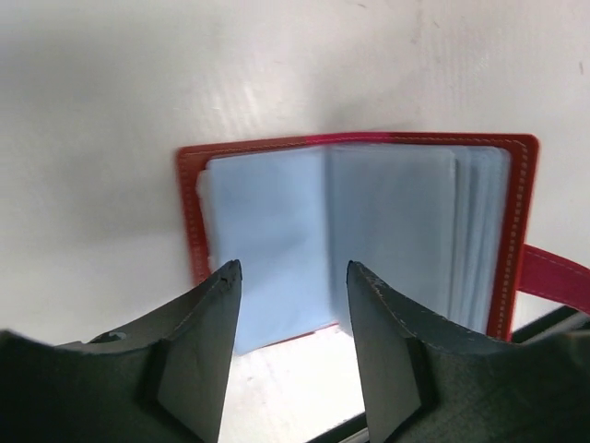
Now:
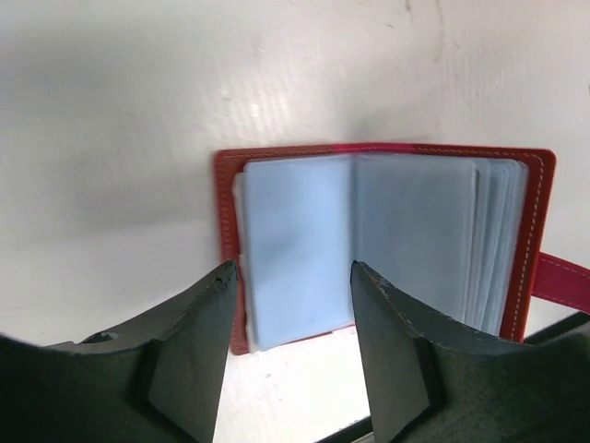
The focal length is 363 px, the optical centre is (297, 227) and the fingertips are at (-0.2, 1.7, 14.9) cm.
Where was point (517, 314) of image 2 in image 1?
[503, 310]
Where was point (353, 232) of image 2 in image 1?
[330, 229]
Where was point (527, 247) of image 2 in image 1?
[512, 240]
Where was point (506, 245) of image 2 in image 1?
[489, 239]
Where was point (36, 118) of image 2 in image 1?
out of view
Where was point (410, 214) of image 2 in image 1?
[388, 209]
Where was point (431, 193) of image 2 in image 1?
[410, 186]
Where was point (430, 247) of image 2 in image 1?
[409, 245]
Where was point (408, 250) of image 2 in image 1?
[387, 248]
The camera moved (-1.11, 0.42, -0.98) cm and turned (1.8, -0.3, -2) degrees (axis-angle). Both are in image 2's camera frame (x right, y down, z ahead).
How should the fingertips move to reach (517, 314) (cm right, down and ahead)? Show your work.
Match in image 1: (503, 310)
Lens distortion: small
Without the rotation = (503, 310) rotated by (-1.8, 0.3, 2) degrees = (504, 330)
Parallax in y = 330 - 314 = 16 px
Pixels from centre = 330 - 227 = 103 px
Depth = (focal length * move down - pixels from centre * move ahead) / parallax = (363 * 0.42 - 103 * (-0.98)) / 16 = (152.46 - (-100.94)) / 16 = 253.4 / 16 = 15.8 cm
Right of the camera = (x - centre x) * depth / focal length = (517 - 297) * 15.8 / 363 = 9.6 cm
Down from the camera = (y - centre y) * depth / focal length = (314 - 227) * 15.8 / 363 = 3.8 cm
From the fingertips = (right, down, depth) - fingertips = (9.6, 3.8, 15.8) - (-0.2, 1.7, 14.9) = (9.8, 2.1, 0.9) cm
Between the fingers? no
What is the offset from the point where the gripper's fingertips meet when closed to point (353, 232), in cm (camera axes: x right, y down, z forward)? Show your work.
Match in image 1: (330, 229)
Lens distortion: small
Without the rotation = (330, 229) rotated by (-1.8, 0.3, 2) degrees = (332, 242)
Parallax in x = 332 - 353 = -21 px
Pixels from centre = 332 - 297 = 35 px
Depth = (focal length * move right - pixels from centre * move ahead) / parallax = (363 * (-1.11) - 35 * (-0.98)) / (-21) = (-402.93 - (-34.3)) / (-21) = -368.63 / (-21) = 17.6 cm
Right of the camera = (x - centre x) * depth / focal length = (353 - 297) * 17.6 / 363 = 2.7 cm
Down from the camera = (y - centre y) * depth / focal length = (232 - 227) * 17.6 / 363 = 0.2 cm
From the fingertips = (right, down, depth) - fingertips = (2.7, 0.2, 17.6) - (-0.2, 1.7, 14.9) = (2.9, -1.5, 2.7) cm
Between the fingers? no
